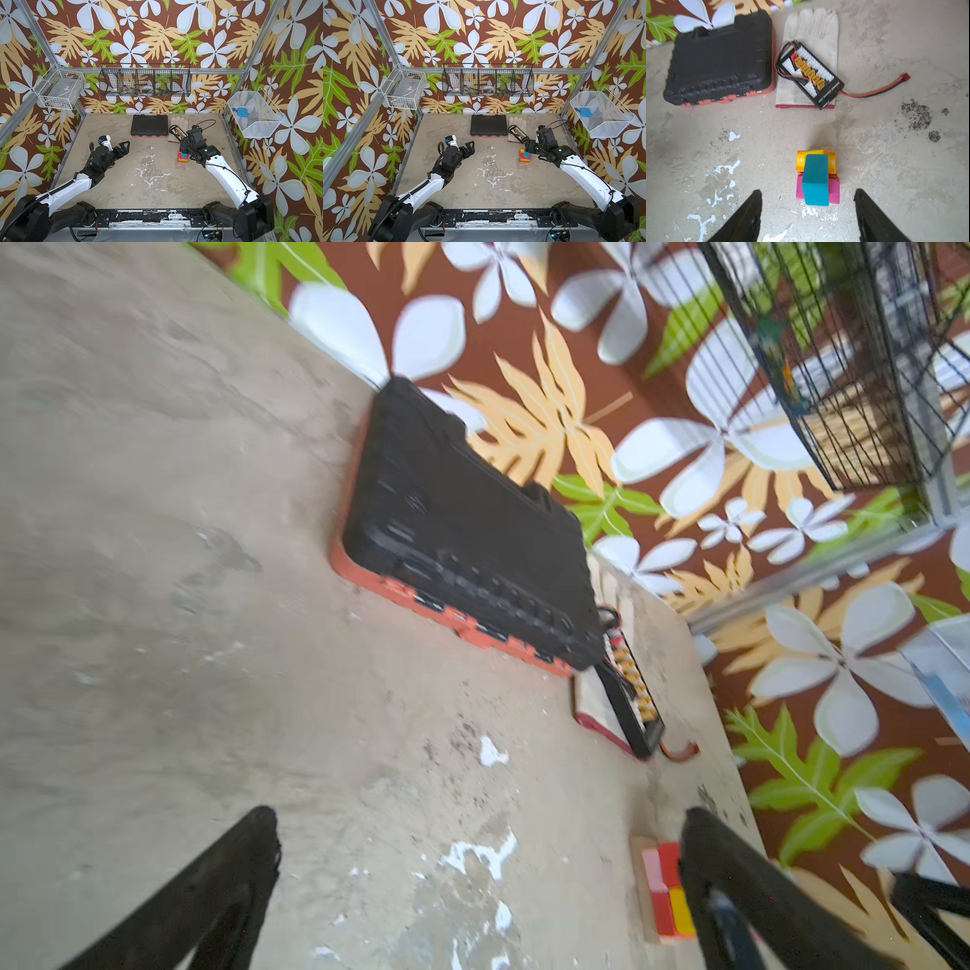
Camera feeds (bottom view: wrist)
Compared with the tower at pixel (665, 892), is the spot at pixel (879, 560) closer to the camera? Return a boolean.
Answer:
False
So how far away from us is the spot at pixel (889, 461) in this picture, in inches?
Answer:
Approx. 21.3 in
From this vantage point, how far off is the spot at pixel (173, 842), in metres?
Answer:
Approx. 0.178 m
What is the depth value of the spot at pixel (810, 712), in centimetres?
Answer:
Approx. 68.4 cm
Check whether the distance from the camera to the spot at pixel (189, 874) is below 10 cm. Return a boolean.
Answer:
True
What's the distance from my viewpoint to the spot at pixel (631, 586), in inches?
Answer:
Approx. 27.2 in
